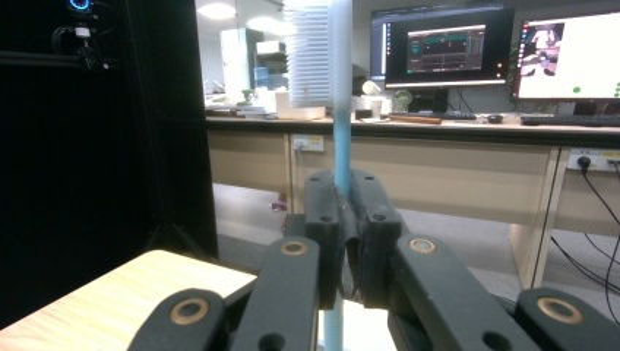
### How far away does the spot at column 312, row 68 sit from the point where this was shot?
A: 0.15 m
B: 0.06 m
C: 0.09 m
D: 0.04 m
C: 0.09 m

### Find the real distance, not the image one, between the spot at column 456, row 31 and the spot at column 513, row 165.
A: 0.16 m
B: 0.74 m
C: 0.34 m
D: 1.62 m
B: 0.74 m

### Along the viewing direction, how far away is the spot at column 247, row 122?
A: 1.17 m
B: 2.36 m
A: 1.17 m

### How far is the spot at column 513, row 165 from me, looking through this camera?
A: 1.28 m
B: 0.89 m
A: 1.28 m

